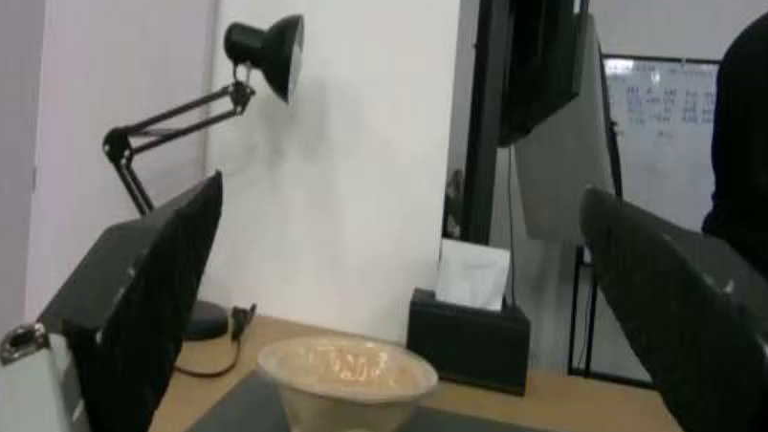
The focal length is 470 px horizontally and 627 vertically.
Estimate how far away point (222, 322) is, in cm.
83.6
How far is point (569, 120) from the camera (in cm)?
182.0
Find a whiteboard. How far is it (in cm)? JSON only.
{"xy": [662, 97], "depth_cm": 262.0}
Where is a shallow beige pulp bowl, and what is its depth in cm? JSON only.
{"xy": [360, 396], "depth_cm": 48.8}
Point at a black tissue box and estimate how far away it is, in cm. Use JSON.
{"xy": [474, 346], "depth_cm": 76.4}
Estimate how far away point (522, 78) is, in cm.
105.8
